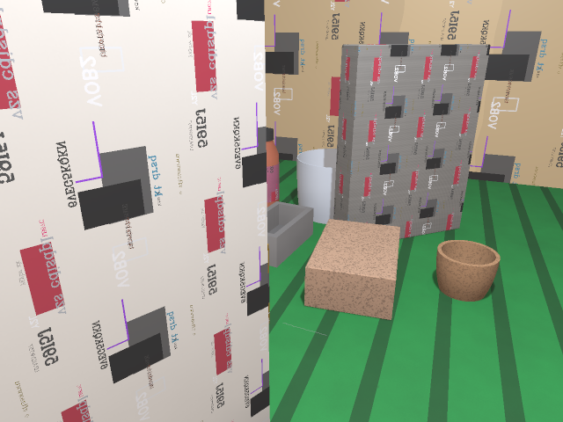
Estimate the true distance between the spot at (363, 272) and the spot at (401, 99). 19.7 centimetres.
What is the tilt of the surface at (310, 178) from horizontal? 89 degrees.
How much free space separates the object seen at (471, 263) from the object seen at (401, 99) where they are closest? 8.7 centimetres.
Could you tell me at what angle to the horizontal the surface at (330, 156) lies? 90 degrees.
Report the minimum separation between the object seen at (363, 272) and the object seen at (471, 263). 3.5 centimetres.
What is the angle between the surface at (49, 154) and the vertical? 0 degrees.
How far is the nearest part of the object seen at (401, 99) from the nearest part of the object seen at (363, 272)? 1.2 centimetres.
